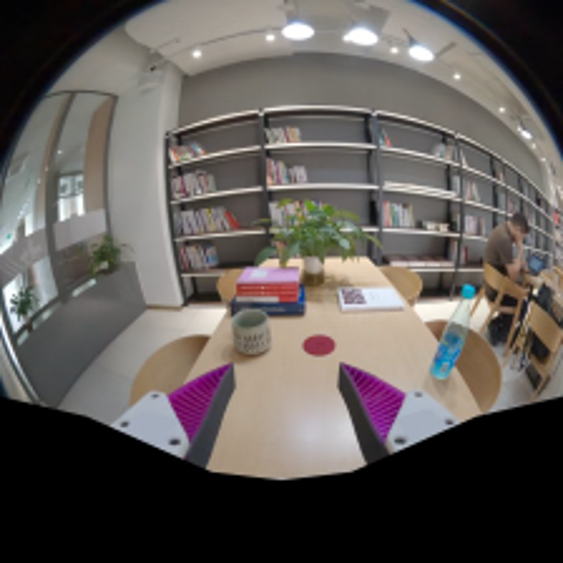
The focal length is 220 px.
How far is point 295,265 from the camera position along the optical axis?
49.38 inches

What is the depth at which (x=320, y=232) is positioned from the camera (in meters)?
0.794

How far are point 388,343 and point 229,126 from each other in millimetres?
2495

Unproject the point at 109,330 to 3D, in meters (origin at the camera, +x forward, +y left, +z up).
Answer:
(1.685, 1.789, -0.514)

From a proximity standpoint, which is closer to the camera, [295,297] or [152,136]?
[295,297]

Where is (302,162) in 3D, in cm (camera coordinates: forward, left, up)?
(204.6, -21.3, 123.5)

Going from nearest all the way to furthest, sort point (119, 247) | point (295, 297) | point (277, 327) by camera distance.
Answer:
point (277, 327), point (295, 297), point (119, 247)

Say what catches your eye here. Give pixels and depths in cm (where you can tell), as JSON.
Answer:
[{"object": "person", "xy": [513, 252]}, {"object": "small red coaster", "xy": [317, 345], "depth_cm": 57.1}, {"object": "open book", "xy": [370, 297], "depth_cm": 77.0}, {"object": "grey cup", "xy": [250, 333], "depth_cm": 51.4}, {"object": "potted plant", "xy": [312, 237], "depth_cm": 79.5}, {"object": "blue cap", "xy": [468, 290], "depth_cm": 31.7}]

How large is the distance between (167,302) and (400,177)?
10.076 ft

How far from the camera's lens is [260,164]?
2.090m

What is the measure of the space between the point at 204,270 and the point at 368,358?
7.097 ft

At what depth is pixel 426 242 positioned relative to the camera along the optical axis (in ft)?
7.260

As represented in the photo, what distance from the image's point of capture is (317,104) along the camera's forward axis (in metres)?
1.770

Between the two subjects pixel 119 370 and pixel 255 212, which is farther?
pixel 255 212

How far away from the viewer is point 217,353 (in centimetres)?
56.0

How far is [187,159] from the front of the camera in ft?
6.225

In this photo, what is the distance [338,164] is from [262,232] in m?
1.075

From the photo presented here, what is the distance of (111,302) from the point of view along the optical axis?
1.769 metres
